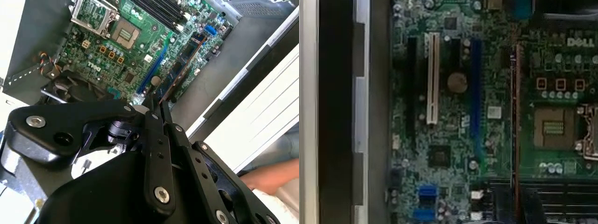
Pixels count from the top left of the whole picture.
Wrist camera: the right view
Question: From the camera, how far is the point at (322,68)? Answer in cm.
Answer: It's about 22.9 cm away.

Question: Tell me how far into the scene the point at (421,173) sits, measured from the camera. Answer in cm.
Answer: It's 39.7 cm away.

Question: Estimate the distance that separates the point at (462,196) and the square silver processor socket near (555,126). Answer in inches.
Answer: Somewhere around 4.5 in.

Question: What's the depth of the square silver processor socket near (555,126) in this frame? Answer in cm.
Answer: The camera is 37.8 cm from the square silver processor socket near (555,126).

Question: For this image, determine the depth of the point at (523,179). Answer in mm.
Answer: It's about 390 mm away.

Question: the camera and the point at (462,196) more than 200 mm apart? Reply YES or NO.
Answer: YES

